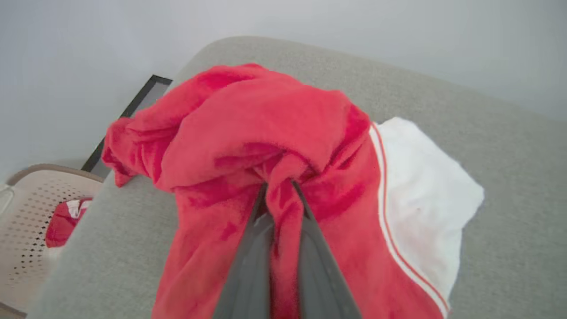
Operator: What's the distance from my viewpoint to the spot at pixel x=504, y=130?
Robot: about 22.8 cm
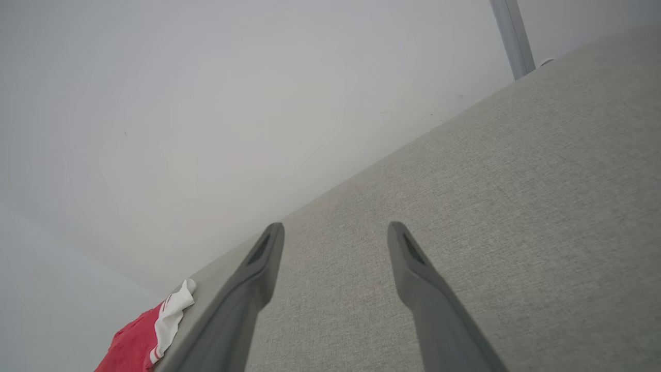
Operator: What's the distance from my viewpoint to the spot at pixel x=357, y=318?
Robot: about 23.0 cm
